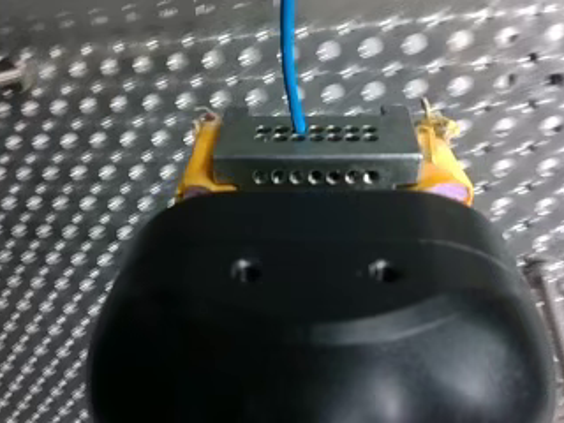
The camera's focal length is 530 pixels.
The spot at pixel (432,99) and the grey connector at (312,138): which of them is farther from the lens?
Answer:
The spot at pixel (432,99) lies farther out.
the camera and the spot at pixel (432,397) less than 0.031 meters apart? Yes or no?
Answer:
No.
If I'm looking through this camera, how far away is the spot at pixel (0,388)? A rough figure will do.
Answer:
Close to 0.45 meters.
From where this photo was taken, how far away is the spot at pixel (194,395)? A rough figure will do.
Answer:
I'd say 0.07 meters.
